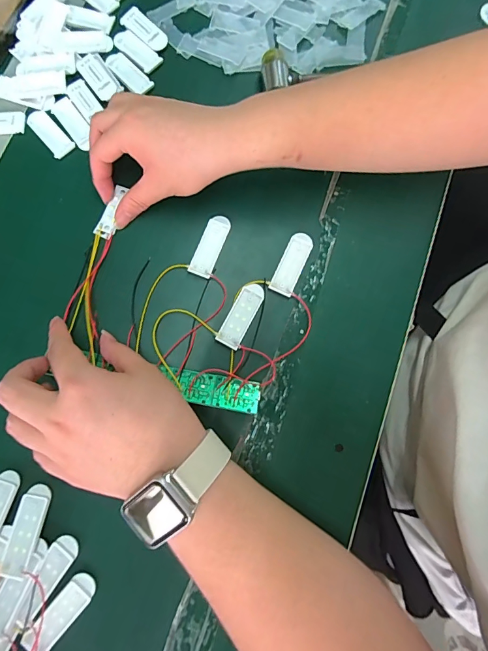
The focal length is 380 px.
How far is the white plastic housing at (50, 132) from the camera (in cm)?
36.1
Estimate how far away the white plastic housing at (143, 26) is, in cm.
38.2
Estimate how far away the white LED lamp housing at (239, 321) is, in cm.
32.0
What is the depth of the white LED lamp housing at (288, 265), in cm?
33.0
